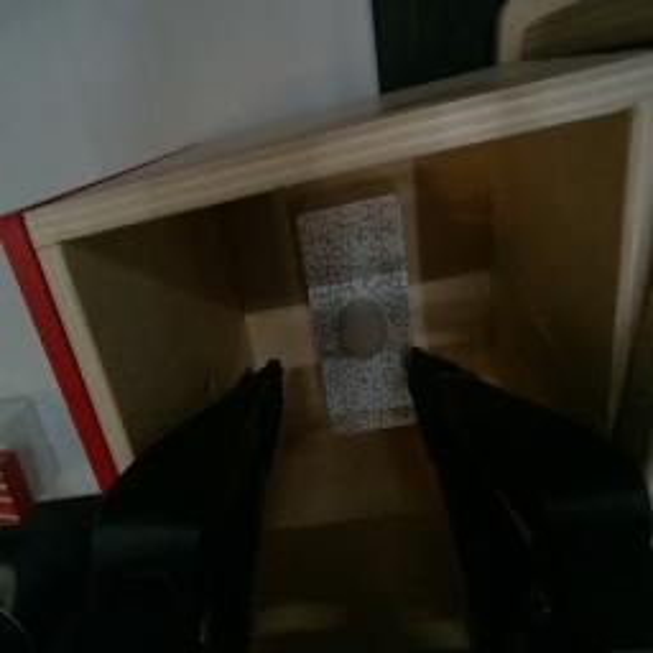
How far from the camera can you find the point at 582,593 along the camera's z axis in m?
0.066

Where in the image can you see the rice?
(355, 309)

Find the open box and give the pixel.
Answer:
[154, 335]

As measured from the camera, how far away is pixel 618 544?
7.1 cm

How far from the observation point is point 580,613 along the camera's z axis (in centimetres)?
6.4

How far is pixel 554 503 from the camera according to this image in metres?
0.071

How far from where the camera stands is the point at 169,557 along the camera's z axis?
0.229 ft

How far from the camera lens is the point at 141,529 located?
70mm

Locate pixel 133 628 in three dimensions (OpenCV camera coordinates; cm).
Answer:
(-3.2, 3.7, 6.5)

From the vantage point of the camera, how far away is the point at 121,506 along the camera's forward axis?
0.236 feet

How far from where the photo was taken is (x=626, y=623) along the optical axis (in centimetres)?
6.3

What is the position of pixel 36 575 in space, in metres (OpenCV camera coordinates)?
(-0.237, 0.153, 0.322)
